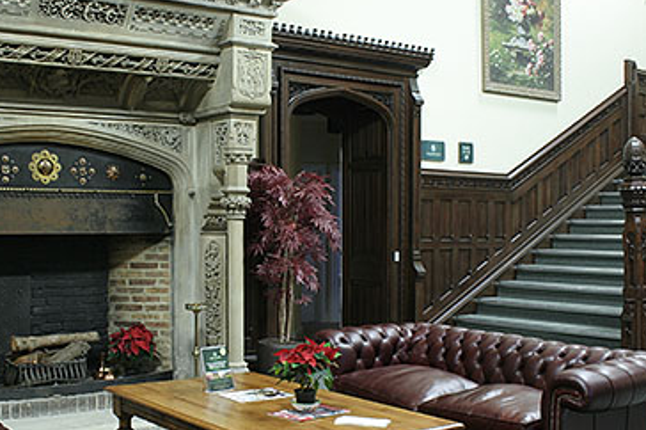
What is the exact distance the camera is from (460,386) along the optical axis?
5.40m

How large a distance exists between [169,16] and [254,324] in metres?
2.56

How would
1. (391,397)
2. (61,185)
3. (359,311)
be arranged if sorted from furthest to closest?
(359,311)
(61,185)
(391,397)

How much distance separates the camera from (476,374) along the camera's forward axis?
577 centimetres

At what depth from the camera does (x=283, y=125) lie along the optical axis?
24.3 feet

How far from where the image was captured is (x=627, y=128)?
10.5 m

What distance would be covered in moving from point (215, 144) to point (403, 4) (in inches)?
112

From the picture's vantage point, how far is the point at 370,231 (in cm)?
843

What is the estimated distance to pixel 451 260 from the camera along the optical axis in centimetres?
878

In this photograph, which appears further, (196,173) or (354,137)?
(354,137)

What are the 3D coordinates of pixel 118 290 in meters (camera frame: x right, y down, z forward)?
(-1.61, 0.59, 6.95)

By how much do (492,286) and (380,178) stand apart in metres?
1.73

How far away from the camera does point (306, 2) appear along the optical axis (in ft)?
25.9

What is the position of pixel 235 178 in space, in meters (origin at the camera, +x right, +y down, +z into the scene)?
(-0.65, -0.27, 6.60)

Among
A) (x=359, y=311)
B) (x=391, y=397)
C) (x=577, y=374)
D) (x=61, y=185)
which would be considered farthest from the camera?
(x=359, y=311)

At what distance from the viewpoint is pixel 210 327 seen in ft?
22.1

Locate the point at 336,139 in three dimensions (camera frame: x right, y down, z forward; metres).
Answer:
(0.16, -0.96, 11.55)

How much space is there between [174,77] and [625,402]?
3629 mm

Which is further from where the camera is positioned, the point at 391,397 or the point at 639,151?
the point at 639,151

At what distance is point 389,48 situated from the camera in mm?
8046

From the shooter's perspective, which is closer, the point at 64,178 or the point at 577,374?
the point at 577,374

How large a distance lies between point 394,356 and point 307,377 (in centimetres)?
197

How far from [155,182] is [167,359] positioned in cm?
138
